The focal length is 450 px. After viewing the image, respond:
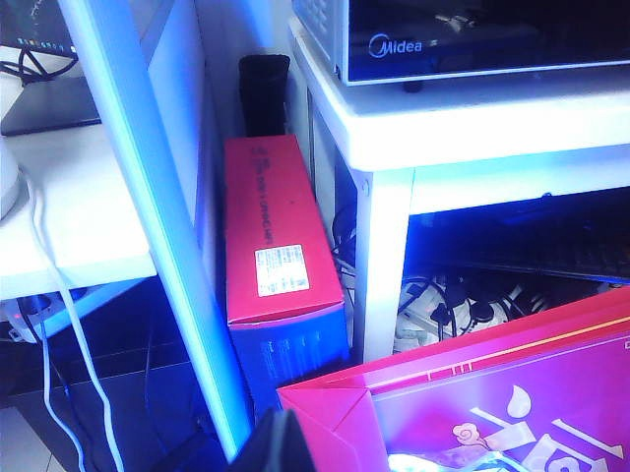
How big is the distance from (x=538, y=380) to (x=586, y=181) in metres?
0.198

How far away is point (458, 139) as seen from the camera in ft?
1.183

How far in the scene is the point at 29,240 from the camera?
1.191ft

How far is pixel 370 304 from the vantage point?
0.474 meters

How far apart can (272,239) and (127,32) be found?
0.265 metres

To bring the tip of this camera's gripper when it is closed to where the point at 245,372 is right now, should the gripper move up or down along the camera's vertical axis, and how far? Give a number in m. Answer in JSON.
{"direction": "down", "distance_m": 0.098}

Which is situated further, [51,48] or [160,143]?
[51,48]

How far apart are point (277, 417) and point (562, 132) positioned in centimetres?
36.7

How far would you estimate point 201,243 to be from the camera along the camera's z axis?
413mm

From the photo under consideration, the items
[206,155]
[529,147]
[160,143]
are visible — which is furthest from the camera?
[206,155]

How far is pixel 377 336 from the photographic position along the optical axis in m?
0.503

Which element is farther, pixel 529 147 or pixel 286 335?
pixel 286 335

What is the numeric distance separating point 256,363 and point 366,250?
157 millimetres

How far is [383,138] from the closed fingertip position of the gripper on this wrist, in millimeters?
291

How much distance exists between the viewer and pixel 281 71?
856mm

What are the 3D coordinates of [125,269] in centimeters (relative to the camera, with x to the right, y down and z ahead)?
(-15.1, 2.5, 34.4)

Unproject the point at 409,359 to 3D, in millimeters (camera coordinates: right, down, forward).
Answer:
(81, 116, 425)

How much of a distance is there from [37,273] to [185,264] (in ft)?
0.375

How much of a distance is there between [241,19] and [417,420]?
75.9cm

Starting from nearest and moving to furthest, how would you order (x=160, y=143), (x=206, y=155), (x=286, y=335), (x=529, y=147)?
(x=160, y=143), (x=529, y=147), (x=286, y=335), (x=206, y=155)

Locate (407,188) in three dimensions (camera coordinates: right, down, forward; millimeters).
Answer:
(73, -43, 391)

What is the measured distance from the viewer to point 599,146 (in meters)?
0.395

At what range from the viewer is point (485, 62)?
0.388 meters

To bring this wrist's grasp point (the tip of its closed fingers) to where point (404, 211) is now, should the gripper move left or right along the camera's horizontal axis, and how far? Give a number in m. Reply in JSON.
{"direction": "right", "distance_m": 0.083}

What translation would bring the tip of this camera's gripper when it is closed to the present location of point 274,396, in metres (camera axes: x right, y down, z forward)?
(-0.043, 0.133, 0.385)

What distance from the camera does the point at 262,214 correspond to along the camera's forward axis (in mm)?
534
